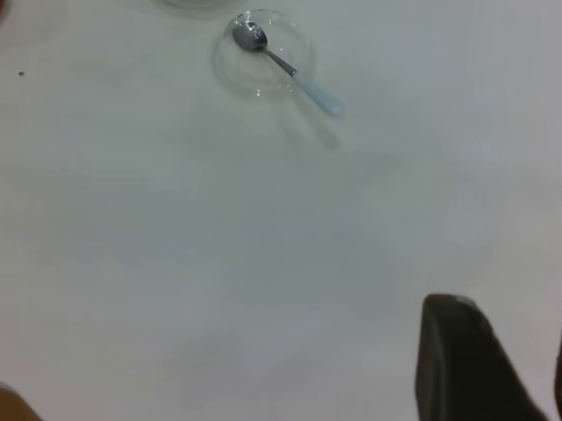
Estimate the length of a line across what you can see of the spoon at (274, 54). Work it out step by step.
Actual span ≈ 11.7 cm
Edges: (236, 25), (342, 107)
Apparent span = √((342 - 236)² + (107 - 25)²) = 134 px
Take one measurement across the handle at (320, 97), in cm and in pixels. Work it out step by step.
Actual span ≈ 5.0 cm
Edges: (294, 76), (341, 114)
Apparent span = √((341 - 294)² + (114 - 76)²) = 60 px
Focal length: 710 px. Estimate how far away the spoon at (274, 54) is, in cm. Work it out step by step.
Distance from the camera = focal length × actual span / apparent span = 710 × 11.7 / 134 = 62.0 cm
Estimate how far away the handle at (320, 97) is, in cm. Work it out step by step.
Distance from the camera = focal length × actual span / apparent span = 710 × 5.0 / 60 = 59.2 cm
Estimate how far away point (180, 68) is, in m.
0.584
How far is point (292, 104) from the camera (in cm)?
56.7
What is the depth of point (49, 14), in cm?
61.0
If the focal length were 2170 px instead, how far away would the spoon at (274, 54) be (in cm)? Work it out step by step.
Distance from the camera = focal length × actual span / apparent span = 2170 × 11.7 / 134 = 189.5 cm
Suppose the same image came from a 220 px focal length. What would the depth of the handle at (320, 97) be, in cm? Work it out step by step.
Distance from the camera = focal length × actual span / apparent span = 220 × 5.0 / 60 = 18.3 cm
